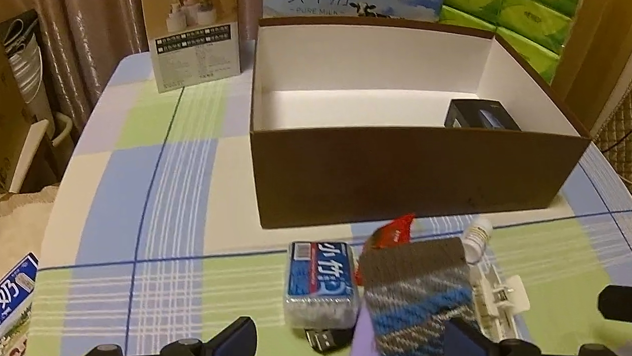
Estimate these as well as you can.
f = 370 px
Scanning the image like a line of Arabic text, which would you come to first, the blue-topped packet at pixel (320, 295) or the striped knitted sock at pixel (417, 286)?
the striped knitted sock
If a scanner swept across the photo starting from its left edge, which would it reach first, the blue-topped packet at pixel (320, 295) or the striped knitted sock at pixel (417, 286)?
the blue-topped packet
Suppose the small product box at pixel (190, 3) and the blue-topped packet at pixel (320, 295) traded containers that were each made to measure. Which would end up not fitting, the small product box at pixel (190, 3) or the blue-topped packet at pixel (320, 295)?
the small product box
